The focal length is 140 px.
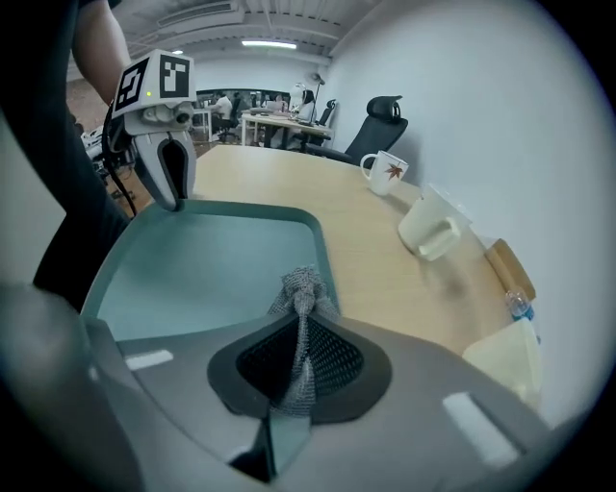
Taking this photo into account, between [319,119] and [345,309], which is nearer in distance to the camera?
[345,309]

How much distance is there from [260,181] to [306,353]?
0.272m

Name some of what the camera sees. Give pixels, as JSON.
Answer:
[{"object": "bunched grey mesh cloth", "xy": [304, 288]}]

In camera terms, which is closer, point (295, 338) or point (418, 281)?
point (295, 338)

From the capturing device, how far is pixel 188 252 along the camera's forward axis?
130 mm

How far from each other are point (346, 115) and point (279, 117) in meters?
1.097

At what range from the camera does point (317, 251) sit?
0.544ft

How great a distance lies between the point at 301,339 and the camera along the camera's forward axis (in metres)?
0.097

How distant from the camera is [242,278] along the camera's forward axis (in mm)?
127

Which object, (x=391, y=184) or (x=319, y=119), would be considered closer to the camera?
(x=391, y=184)

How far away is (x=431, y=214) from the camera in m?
0.163

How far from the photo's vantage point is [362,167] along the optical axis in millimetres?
315

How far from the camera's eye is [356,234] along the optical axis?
20.6 cm

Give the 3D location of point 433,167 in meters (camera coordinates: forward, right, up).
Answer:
(0.607, 0.721, 0.425)

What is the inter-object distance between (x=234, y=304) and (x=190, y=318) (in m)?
0.040

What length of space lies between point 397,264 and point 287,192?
0.686ft

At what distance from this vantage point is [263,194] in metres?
0.227

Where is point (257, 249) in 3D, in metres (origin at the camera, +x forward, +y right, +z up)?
(0.152, -0.053, -0.007)
